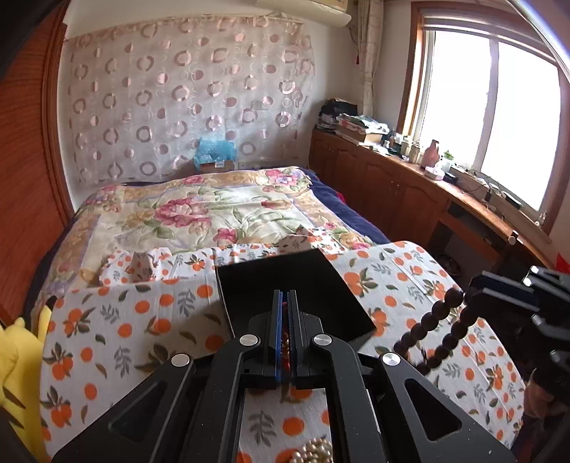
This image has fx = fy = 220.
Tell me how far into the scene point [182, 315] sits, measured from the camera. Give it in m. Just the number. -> 0.23
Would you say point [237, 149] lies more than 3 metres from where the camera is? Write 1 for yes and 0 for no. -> 0
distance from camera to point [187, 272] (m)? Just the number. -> 0.61
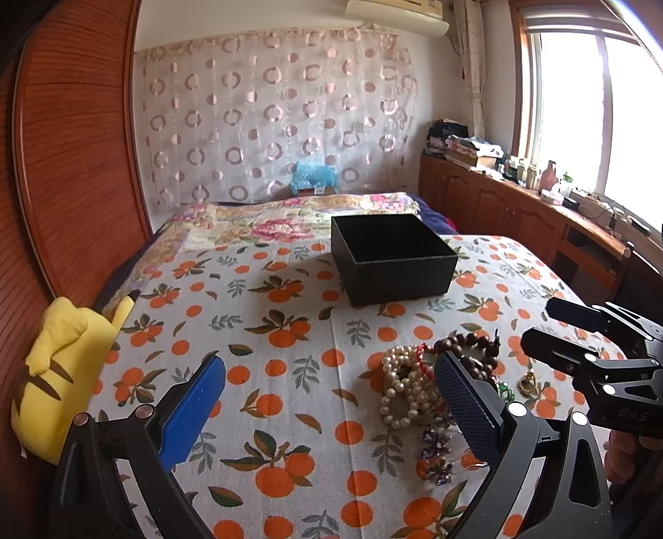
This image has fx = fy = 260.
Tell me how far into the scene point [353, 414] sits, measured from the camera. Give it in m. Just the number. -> 0.18
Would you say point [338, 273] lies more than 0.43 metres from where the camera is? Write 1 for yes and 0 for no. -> 0
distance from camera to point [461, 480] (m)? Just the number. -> 0.12
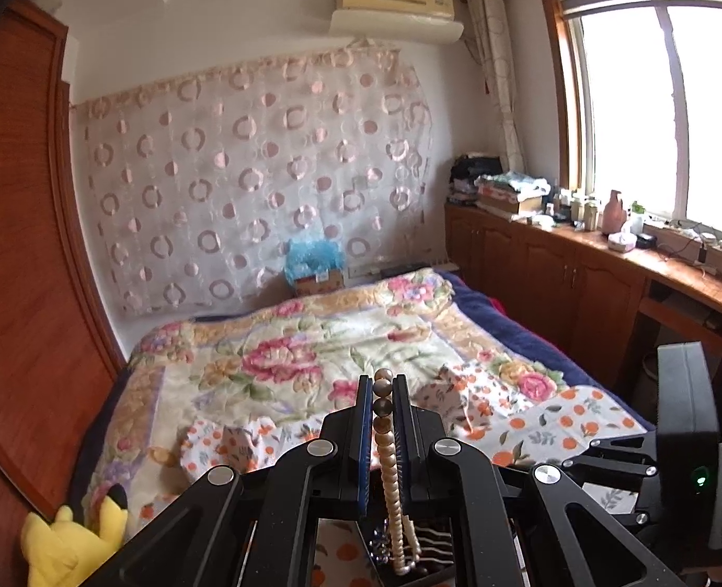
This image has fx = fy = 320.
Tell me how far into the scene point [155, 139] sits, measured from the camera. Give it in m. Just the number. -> 1.47
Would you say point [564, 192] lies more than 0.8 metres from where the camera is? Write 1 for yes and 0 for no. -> 1
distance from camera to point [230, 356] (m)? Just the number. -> 1.11
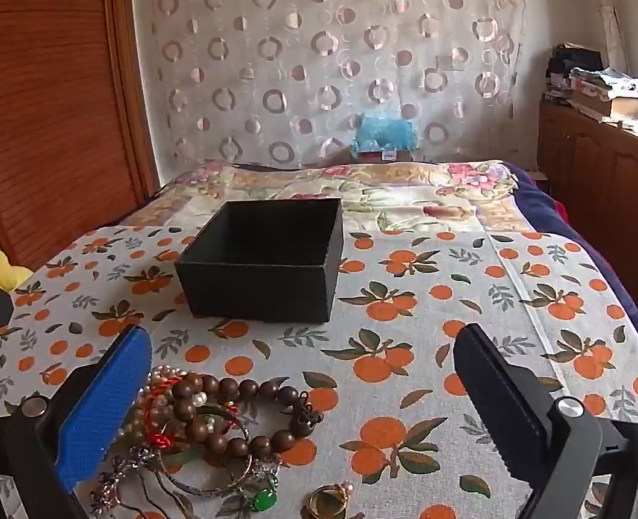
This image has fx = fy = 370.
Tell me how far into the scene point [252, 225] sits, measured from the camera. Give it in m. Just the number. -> 0.40
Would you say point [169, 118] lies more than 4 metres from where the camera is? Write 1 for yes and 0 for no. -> 0
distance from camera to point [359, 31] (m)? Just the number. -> 1.78
